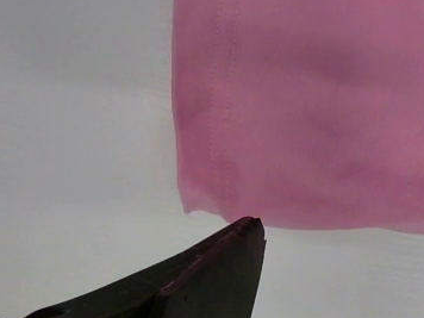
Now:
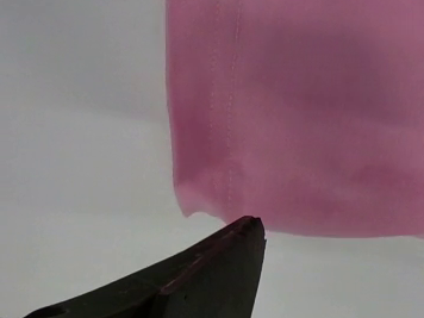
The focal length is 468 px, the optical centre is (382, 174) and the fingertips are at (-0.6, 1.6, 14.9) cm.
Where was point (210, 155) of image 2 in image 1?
[210, 155]
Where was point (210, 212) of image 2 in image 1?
[208, 210]
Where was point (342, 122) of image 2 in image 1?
[327, 123]
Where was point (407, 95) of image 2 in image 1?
[384, 99]
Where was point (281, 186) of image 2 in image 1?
[273, 183]
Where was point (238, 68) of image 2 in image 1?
[236, 75]
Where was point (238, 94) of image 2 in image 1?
[235, 99]
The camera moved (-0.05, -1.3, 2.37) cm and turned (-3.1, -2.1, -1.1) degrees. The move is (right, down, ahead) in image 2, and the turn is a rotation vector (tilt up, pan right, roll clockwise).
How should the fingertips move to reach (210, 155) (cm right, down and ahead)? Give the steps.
Match in image 1: (210, 155)
Lens distortion: small
With the camera's turn undone = (210, 155) rotated by (3.1, 2.1, 1.1) degrees = (229, 127)
Parallax in y = 127 - 155 = -28 px
Pixels from centre = 127 - 174 = -47 px
Depth = (focal length · move down - pixels from centre · move ahead) / parallax = (468 · (-1.3) - (-47) · 2.37) / (-28) = (-608.4 - (-111.39)) / (-28) = -497.01 / (-28) = 17.8 cm
Right of the camera = (x - centre x) · depth / focal length = (210 - 382) · 17.8 / 468 = -6.5 cm
Down from the camera = (y - centre y) · depth / focal length = (155 - 174) · 17.8 / 468 = -0.7 cm
Offset = (right, down, depth) - fingertips = (-6.5, -0.7, 17.8) - (-0.6, 1.6, 14.9) = (-5.9, -2.3, 2.9) cm
If I closed now, would that point be between the fingertips? no
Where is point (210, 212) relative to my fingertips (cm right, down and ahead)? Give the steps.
Match in image 1: (208, 210)
Lens distortion: small
With the camera's turn undone = (208, 210) rotated by (3.1, 2.1, 1.1) degrees = (227, 181)
Parallax in y = 181 - 212 = -31 px
Pixels from centre = 181 - 174 = 7 px
Depth = (focal length · move down - pixels from centre · move ahead) / parallax = (468 · (-1.3) - 7 · 2.37) / (-31) = (-608.4 - 16.59) / (-31) = -624.99 / (-31) = 20.2 cm
Right of the camera = (x - centre x) · depth / focal length = (210 - 382) · 20.2 / 468 = -7.4 cm
Down from the camera = (y - centre y) · depth / focal length = (212 - 174) · 20.2 / 468 = 1.6 cm
Offset = (right, down, depth) - fingertips = (-7.4, 1.6, 20.2) - (-0.6, 1.6, 14.9) = (-6.8, 0.0, 5.3) cm
If I closed now, would that point be between the fingertips? no
